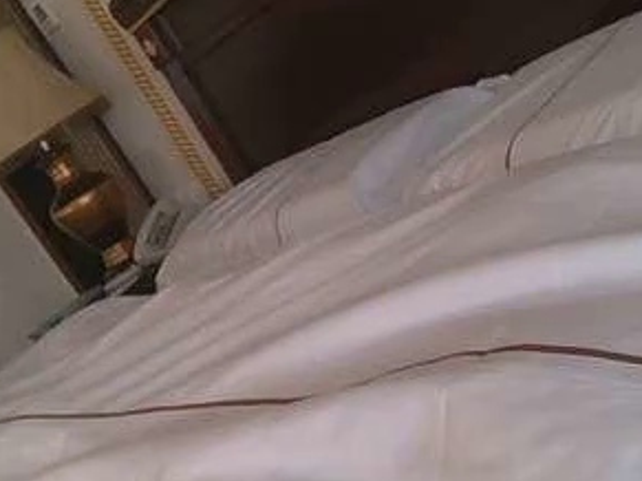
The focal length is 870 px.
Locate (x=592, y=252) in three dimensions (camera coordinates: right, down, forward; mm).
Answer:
(149, 7, 476)

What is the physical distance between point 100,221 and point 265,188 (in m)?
0.946

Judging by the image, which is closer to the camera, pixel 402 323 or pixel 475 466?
pixel 475 466

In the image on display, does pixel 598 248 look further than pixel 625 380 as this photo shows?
Yes

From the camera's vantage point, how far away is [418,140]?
1.361 m

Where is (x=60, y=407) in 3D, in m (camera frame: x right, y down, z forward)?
(-0.280, 0.180, 0.915)

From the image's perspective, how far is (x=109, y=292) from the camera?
2334 millimetres

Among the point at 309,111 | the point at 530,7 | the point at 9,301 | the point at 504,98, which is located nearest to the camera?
the point at 504,98

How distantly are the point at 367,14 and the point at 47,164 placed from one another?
4.150 feet

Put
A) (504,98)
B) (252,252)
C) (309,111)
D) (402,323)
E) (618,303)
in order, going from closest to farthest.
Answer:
(618,303) → (402,323) → (504,98) → (252,252) → (309,111)

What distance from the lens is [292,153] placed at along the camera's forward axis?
2.017 meters

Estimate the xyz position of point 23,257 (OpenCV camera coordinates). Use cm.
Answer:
(-126.5, 7.4, 367.1)

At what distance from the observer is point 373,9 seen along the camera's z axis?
1.603 meters

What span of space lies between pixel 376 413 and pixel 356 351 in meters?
0.109

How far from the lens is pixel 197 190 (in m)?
2.490

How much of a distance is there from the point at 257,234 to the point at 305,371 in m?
0.921

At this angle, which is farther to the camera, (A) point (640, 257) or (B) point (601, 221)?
(B) point (601, 221)

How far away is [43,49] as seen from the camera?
2640mm

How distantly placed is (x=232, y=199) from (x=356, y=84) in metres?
0.348

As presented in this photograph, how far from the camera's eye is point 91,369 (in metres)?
0.956

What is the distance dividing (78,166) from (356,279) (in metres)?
1.996

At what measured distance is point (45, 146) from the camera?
246.3 cm

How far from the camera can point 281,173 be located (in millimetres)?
1777
